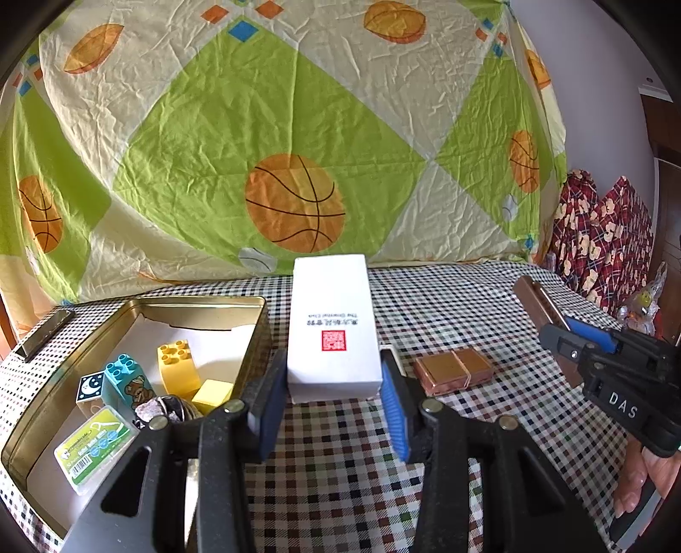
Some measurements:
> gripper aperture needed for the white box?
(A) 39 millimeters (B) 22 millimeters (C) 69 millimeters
A
